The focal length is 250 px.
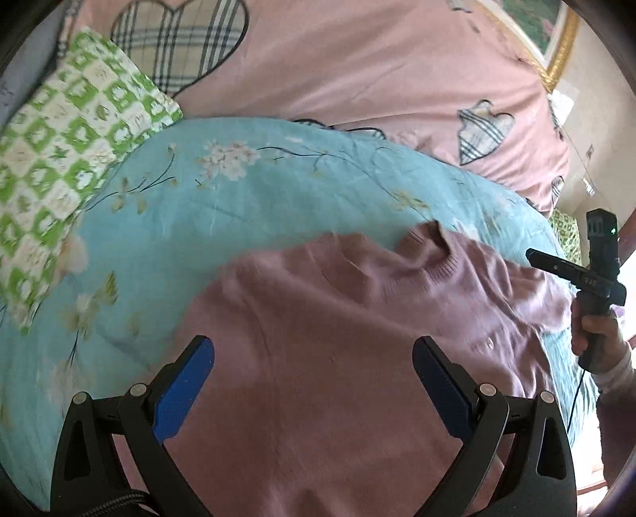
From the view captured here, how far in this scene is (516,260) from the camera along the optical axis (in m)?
0.362

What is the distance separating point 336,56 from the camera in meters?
0.243

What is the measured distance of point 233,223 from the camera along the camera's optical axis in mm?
233

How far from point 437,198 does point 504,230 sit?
0.654 feet

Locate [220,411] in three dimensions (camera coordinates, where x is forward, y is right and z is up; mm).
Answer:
(141, -64, -100)

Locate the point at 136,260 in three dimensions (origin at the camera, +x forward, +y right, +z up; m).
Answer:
(0.188, -0.166, 0.006)

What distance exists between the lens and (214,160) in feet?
0.834

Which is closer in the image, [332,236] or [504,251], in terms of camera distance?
[332,236]

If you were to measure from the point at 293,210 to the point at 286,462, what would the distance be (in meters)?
0.233

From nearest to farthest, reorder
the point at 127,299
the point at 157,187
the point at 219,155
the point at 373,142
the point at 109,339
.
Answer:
the point at 109,339, the point at 127,299, the point at 157,187, the point at 219,155, the point at 373,142

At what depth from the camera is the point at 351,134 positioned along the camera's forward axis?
1.166 ft

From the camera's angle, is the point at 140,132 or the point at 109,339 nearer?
the point at 109,339

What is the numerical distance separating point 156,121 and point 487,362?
497 millimetres

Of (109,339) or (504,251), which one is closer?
(109,339)

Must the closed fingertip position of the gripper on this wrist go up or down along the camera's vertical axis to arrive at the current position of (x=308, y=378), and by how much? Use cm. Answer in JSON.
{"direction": "down", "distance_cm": 4.7}

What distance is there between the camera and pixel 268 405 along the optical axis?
0.151m

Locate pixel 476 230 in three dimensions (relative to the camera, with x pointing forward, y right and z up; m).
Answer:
(0.367, 0.295, 0.066)

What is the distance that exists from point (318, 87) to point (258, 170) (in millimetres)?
164

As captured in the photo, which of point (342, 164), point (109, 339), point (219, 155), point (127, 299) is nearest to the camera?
point (109, 339)

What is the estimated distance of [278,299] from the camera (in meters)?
0.183

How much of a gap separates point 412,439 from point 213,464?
15.7 centimetres

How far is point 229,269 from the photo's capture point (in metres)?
0.185

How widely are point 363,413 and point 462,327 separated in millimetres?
156

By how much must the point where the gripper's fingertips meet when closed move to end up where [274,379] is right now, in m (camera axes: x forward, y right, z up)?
(0.034, -0.028, -0.047)

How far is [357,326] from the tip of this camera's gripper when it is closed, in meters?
0.064

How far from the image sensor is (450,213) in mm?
345

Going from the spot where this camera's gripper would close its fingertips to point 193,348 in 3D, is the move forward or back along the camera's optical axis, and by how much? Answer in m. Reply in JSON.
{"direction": "back", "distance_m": 0.038}
